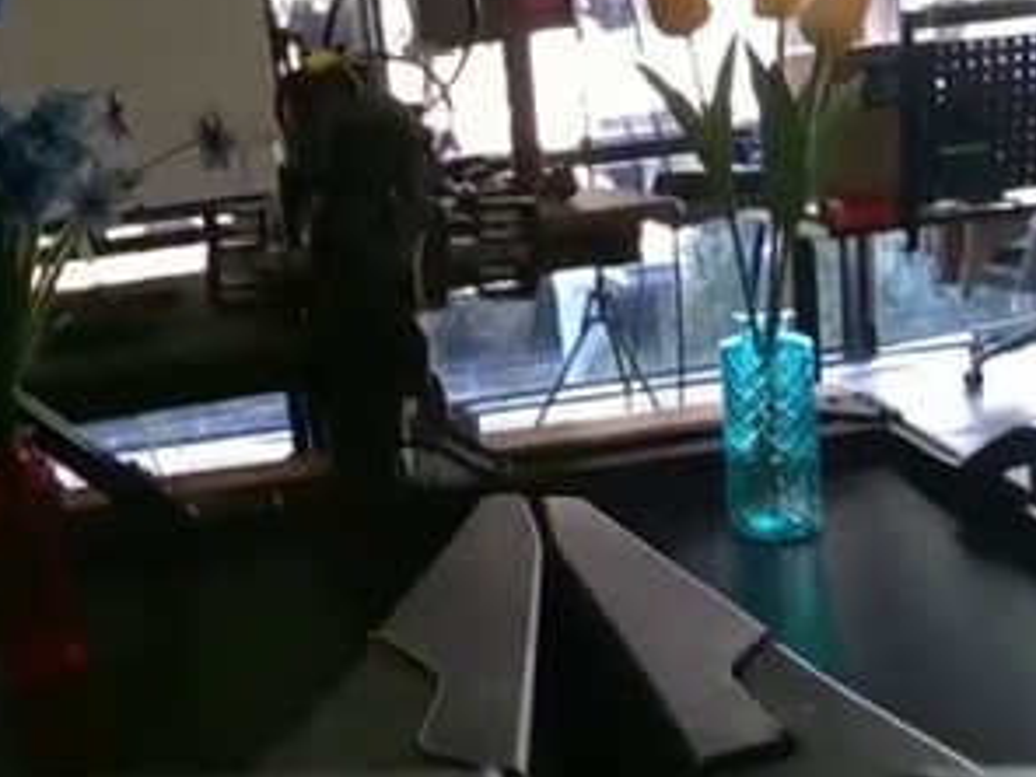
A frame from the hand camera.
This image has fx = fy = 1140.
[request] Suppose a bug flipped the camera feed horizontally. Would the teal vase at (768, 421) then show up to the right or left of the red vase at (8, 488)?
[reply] left
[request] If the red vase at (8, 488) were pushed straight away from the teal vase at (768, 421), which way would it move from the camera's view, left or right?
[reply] left
